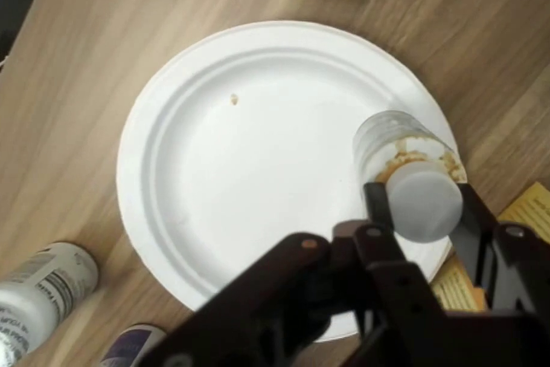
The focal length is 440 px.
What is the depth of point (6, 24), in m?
1.333
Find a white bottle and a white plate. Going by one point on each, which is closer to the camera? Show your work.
White bottle: pixel (13, 316), depth ≈ 25.2 cm
White plate: pixel (236, 171), depth ≈ 29.7 cm
Compare the depths: 25.2 < 29.7
Answer: white bottle
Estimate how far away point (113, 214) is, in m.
0.312
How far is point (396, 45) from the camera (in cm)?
27.4
